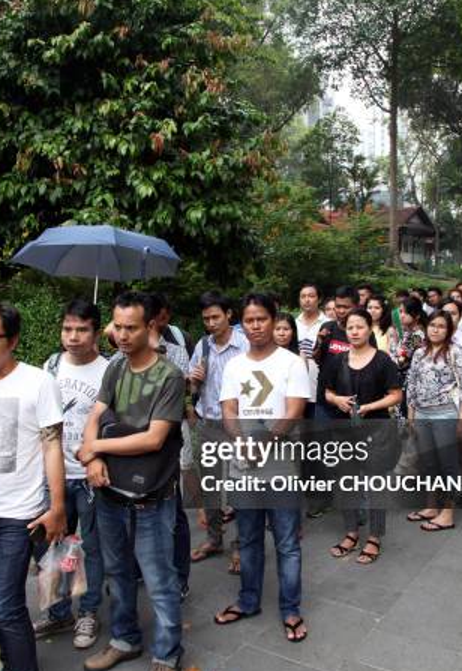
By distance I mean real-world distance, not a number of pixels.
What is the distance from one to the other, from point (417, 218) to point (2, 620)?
4724 cm

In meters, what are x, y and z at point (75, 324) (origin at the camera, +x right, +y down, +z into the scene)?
(-0.81, -0.06, 3.23)

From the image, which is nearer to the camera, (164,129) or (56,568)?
(56,568)

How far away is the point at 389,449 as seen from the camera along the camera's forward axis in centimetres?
432

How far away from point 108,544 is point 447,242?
1897 inches

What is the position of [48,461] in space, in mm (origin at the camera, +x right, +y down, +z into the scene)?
(-801, 552, 2757)

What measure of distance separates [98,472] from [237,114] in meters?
6.41

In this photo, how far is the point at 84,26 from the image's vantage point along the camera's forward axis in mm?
7034

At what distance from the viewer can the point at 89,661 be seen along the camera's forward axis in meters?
3.10

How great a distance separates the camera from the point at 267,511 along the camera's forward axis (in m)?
3.42

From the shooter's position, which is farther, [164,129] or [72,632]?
[164,129]

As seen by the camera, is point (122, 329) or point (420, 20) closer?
point (122, 329)

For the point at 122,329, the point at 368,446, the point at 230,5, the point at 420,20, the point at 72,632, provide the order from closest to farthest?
1. the point at 122,329
2. the point at 72,632
3. the point at 368,446
4. the point at 230,5
5. the point at 420,20

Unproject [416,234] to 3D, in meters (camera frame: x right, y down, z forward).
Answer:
(13.90, -7.55, 45.73)

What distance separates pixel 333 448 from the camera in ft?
14.9

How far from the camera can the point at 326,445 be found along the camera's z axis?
4.57 meters

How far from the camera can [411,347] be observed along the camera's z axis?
6.04 meters

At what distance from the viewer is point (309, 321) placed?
5603 mm

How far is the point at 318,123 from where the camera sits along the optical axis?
2753cm

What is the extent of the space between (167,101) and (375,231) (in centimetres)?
843

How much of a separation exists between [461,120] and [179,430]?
34.1m

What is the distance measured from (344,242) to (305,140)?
15.5m

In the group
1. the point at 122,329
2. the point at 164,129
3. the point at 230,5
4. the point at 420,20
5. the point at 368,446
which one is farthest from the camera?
the point at 420,20
